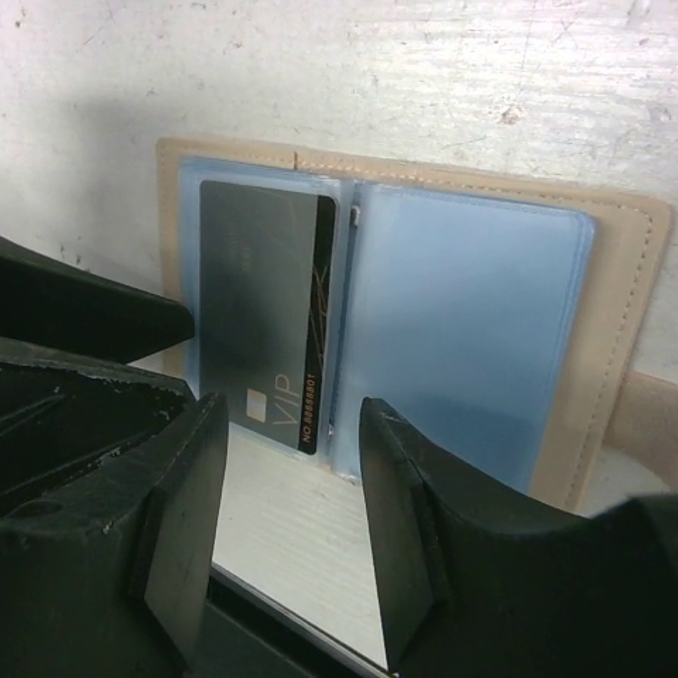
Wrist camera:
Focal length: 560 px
Query: How far sideways must you move the gripper to be aligned with the grey credit card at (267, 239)? Use a full sentence.
Result: To line the gripper up with the grey credit card, it needs to move 0.9 cm left.
Query: Find the distance between the grey credit card and the camera. Use a full sentence.
Result: Seen from the camera, the grey credit card lies at a depth of 17.8 cm.
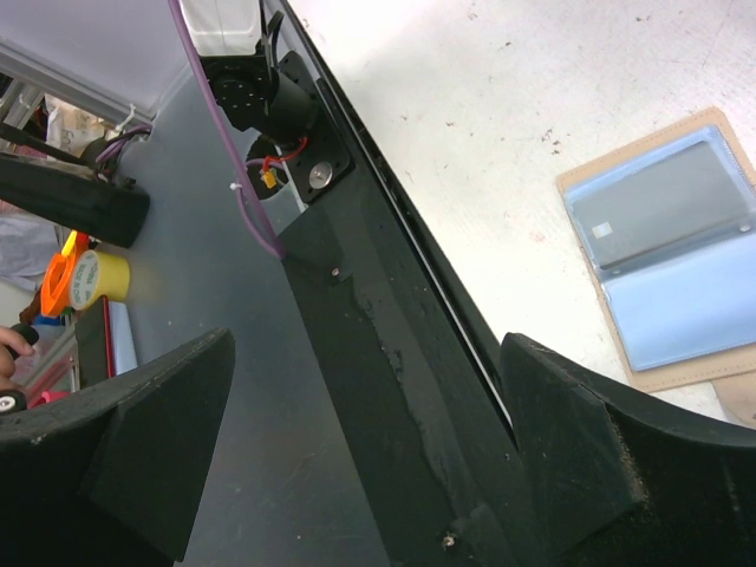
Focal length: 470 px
Query: How far sideways must you move the gripper to be aligned with the tan card holder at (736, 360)? Use a full sentence.
Result: To line the gripper up with the tan card holder, it needs to move 20.5 cm right.
Query: Find the distance between the tan card holder and the camera. Use a full sentence.
Result: Seen from the camera, the tan card holder lies at a depth of 25.8 cm.
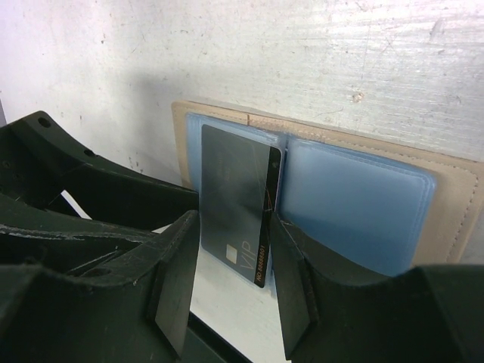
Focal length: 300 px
Query: How far sideways must you move the gripper to be aligned with the grey credit card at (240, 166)? Use a full sentence.
Result: To line the gripper up with the grey credit card, it needs to move 0.3 cm right.
Query: Find the distance between the tan card holder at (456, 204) and the camera. Use a full sentence.
Result: Seen from the camera, the tan card holder lies at a depth of 10.5 cm.
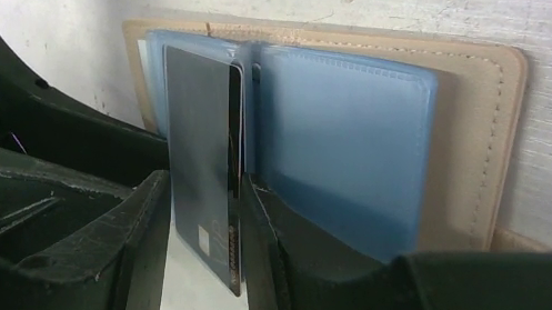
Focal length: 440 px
Query: How far sideways must you move the gripper to be aligned with the tan card holder at (480, 77)? Use a full sentence.
Result: To line the gripper up with the tan card holder at (480, 77), it needs to move 6.2 cm right.
Query: Find the distance between the grey credit card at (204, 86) and the camera. Use a full sentence.
Result: Seen from the camera, the grey credit card lies at a depth of 16.0 cm.
